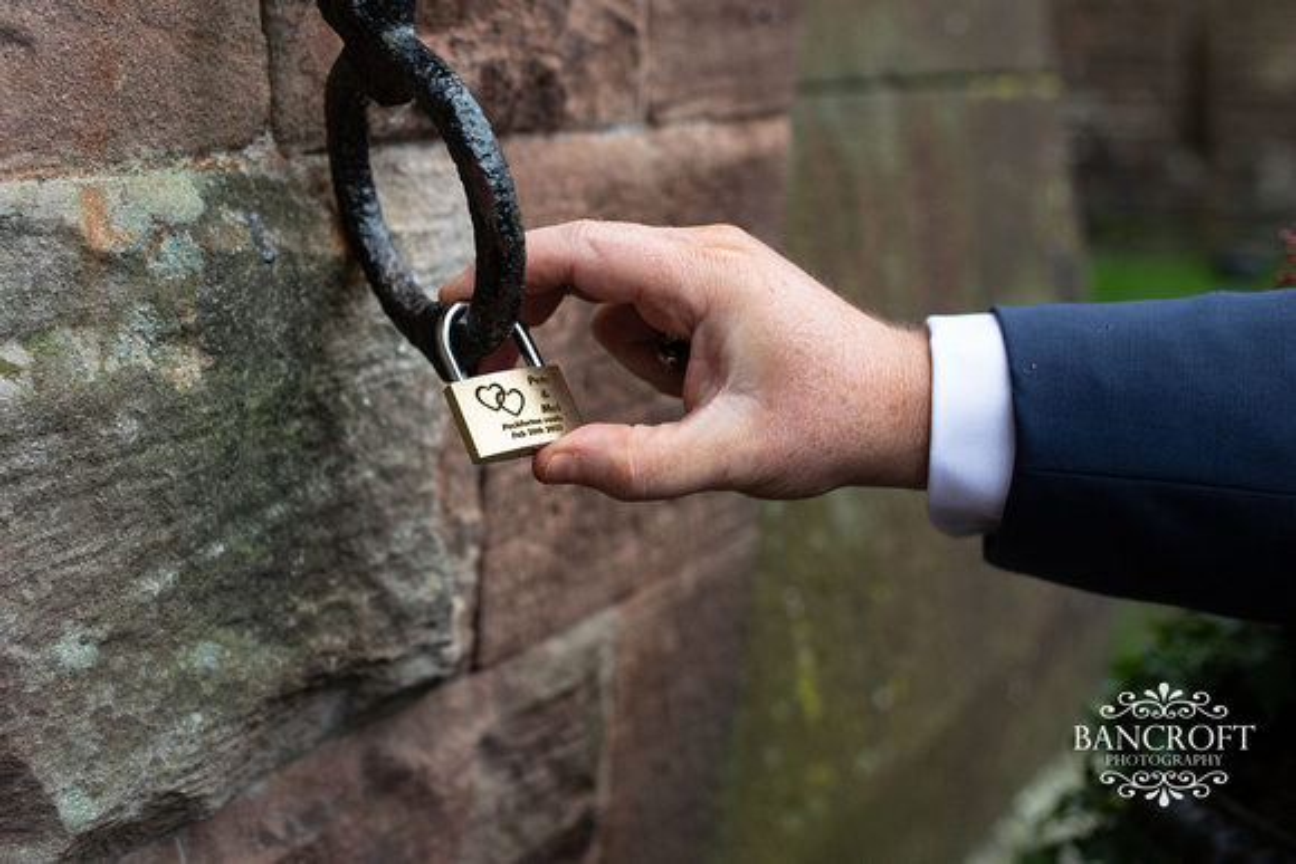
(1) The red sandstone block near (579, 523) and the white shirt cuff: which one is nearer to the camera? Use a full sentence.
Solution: Of the red sandstone block near (579, 523) and the white shirt cuff, nearest the camera position is the white shirt cuff.
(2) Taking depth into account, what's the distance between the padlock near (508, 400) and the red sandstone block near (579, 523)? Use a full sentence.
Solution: The padlock near (508, 400) and the red sandstone block near (579, 523) sit about 0.218 metres from each other.
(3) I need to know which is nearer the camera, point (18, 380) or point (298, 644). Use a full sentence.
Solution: Checking point (18, 380) against point (298, 644), the one with less depth is point (18, 380).
